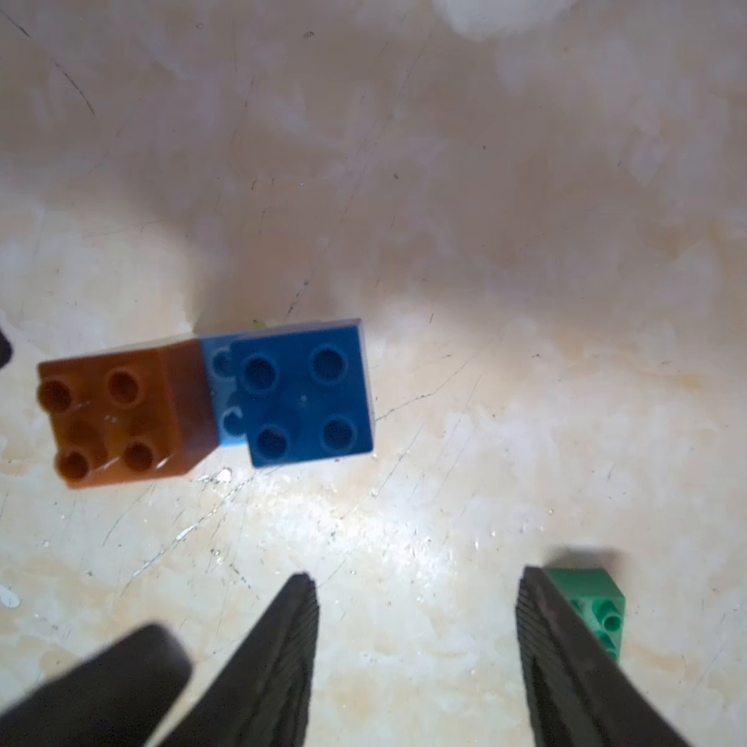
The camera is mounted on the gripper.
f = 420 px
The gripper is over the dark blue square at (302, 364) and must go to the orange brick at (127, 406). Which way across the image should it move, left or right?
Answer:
Left.
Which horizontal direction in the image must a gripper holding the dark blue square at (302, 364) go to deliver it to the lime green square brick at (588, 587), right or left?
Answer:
Right.
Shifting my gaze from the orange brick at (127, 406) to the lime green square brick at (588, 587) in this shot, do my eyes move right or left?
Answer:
Right.
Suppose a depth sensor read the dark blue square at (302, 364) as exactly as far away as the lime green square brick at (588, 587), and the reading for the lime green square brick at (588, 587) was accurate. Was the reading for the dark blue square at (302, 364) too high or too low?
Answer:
Too high.
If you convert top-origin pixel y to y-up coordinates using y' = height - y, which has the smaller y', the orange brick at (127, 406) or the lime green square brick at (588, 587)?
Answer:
The lime green square brick.
